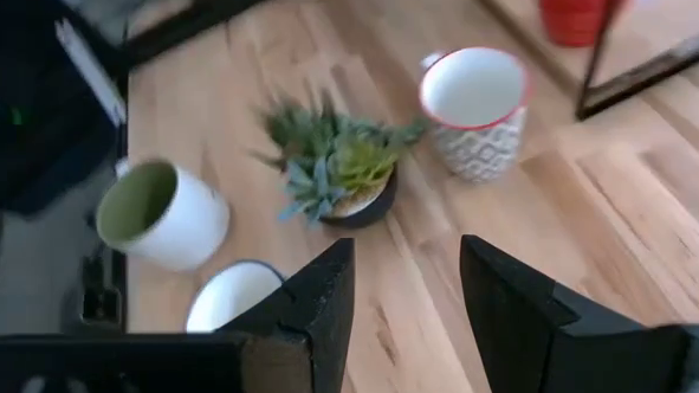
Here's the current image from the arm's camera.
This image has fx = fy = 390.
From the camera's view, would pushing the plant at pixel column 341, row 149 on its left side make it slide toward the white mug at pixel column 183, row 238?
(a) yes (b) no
b
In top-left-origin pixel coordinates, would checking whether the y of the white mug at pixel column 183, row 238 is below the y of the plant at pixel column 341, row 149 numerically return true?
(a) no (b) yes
a
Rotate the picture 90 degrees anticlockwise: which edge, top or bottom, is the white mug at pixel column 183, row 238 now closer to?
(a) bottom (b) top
a
